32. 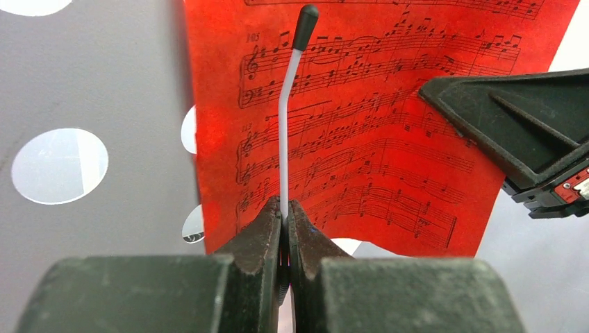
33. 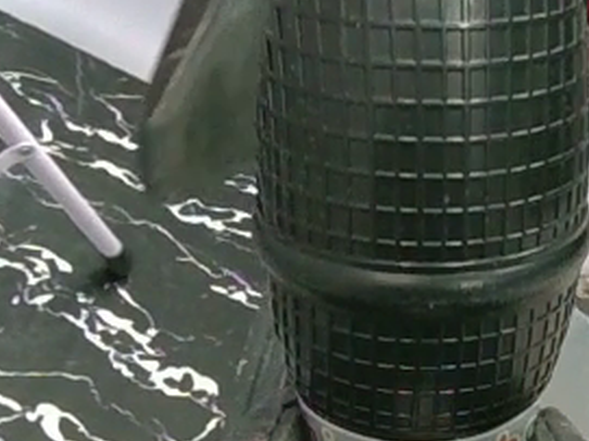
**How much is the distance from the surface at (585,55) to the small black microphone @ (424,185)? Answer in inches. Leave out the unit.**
1.0

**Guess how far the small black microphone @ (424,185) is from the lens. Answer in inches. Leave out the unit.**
4.1

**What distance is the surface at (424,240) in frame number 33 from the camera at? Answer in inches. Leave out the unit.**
4.2

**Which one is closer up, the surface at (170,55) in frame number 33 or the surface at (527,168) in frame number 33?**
surface at (527,168) in frame number 33

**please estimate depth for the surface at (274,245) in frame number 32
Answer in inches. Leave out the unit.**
3.5

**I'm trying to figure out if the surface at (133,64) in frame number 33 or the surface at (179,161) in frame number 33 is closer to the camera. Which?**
surface at (179,161) in frame number 33

